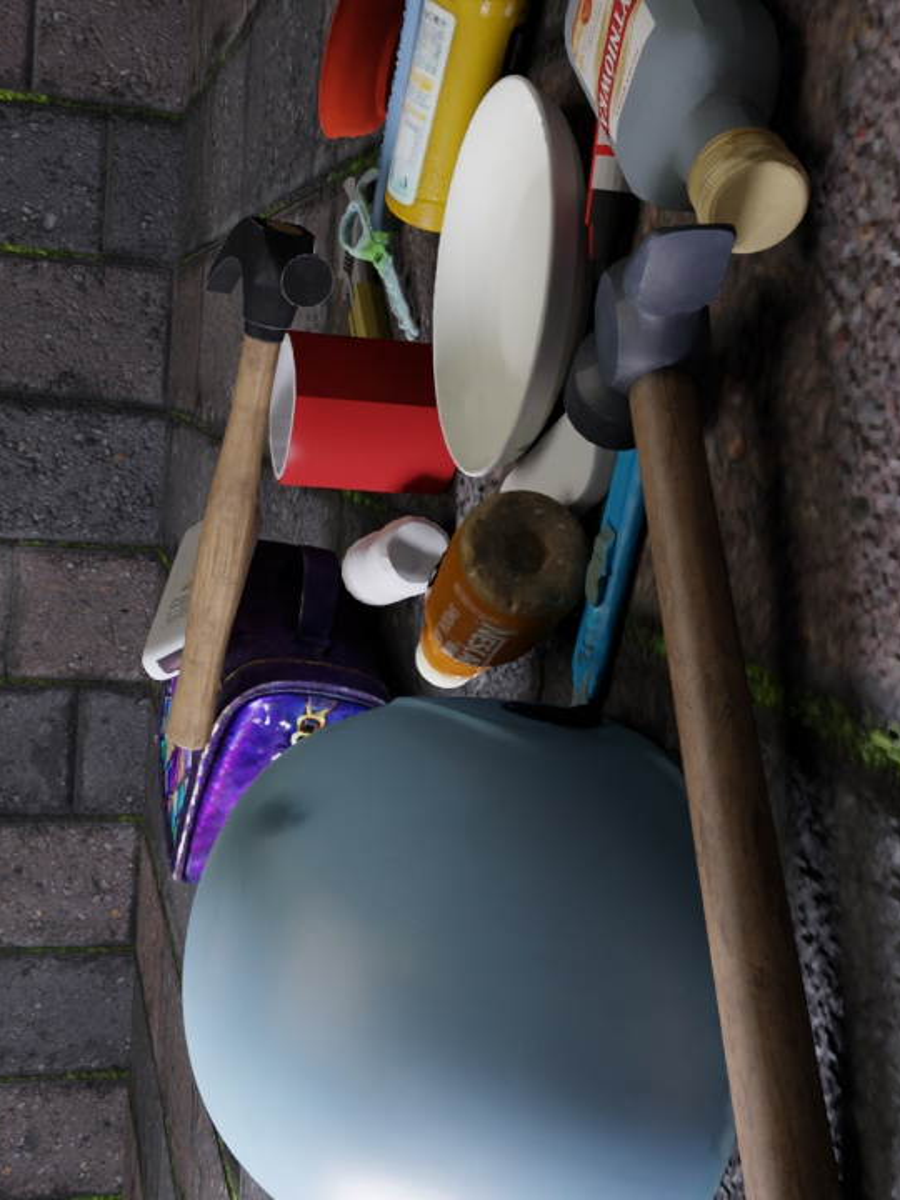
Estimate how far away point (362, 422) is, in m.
0.849
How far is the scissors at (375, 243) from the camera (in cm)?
101.6
